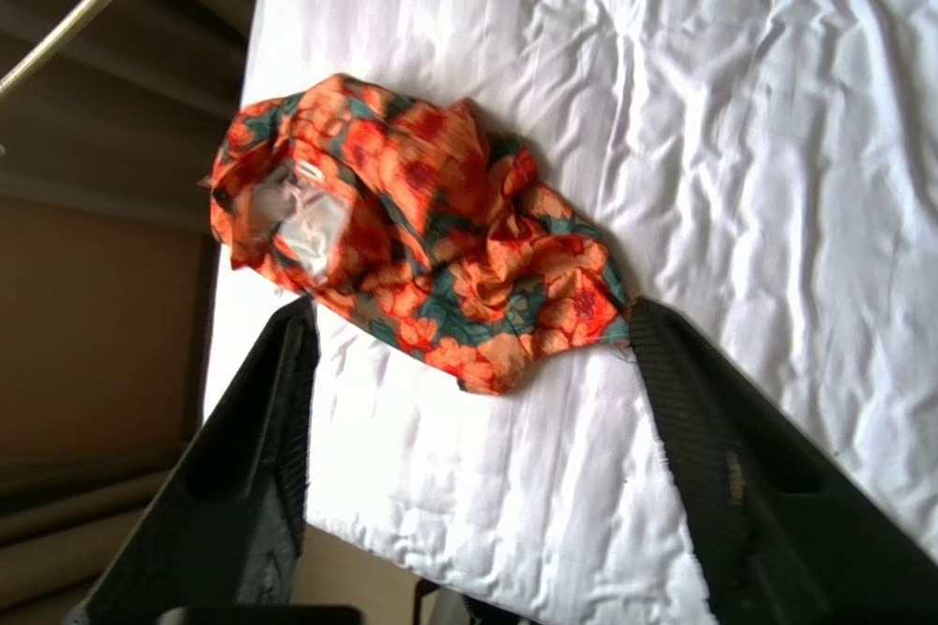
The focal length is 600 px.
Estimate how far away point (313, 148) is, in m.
0.789
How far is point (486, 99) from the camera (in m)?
0.723
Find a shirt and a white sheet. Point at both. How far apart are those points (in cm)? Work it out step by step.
Shirt: at (427, 234), depth ≈ 69.7 cm
White sheet: at (762, 186), depth ≈ 58.1 cm
Gap in the image plane ≈ 32.7 cm
Depth gap = 69.7 - 58.1 = 11.6 cm
Straight-line distance = √(gap in the image plane² + depth gap²) = √(32.7² + 11.6²) = 34.7 cm
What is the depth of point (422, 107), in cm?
70.7
